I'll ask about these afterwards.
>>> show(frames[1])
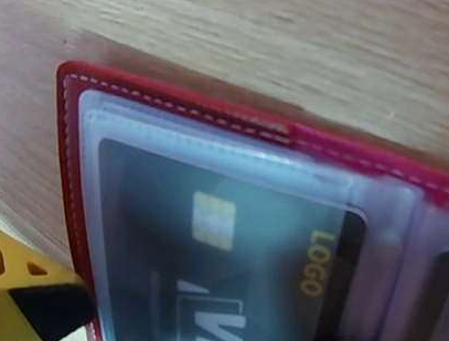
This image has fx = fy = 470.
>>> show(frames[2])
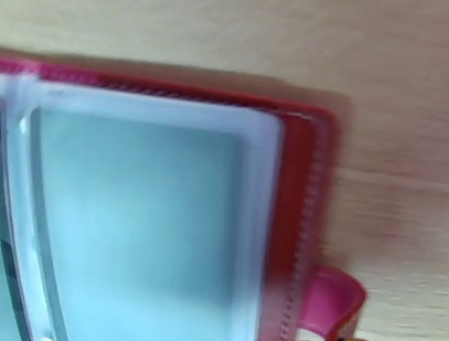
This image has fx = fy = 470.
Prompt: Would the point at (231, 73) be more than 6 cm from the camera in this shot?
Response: Yes.

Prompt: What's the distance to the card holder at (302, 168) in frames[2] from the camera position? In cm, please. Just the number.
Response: 11.1

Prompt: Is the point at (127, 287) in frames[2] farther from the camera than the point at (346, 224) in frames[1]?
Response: Yes.

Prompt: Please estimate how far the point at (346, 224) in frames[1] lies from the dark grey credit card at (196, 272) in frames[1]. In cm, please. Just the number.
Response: 3.6

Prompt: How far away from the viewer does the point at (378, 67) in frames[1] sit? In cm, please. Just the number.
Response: 7.0

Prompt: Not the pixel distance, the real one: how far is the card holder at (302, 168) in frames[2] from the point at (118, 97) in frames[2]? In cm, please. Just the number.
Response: 4.8

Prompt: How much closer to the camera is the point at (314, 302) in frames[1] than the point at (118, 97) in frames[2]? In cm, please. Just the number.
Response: 2.3

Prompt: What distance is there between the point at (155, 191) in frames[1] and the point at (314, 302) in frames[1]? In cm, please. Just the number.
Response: 3.8

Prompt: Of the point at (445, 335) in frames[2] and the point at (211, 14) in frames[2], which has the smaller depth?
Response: point at (211, 14) in frames[2]

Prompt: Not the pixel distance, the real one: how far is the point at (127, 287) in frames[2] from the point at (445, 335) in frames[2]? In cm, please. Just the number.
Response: 9.5

